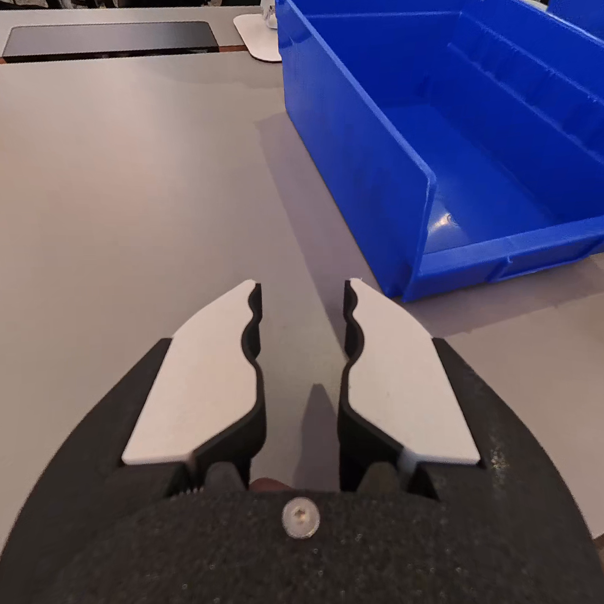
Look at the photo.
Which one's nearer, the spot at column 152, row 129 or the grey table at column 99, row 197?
The grey table at column 99, row 197.
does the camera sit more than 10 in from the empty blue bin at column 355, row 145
No.
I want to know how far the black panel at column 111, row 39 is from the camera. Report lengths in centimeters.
Around 42.0 cm.
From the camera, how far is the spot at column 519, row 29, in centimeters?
Around 27.1 cm.
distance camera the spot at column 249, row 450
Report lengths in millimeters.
Around 73 mm.
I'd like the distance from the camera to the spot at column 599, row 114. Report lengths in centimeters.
Around 22.8 cm.
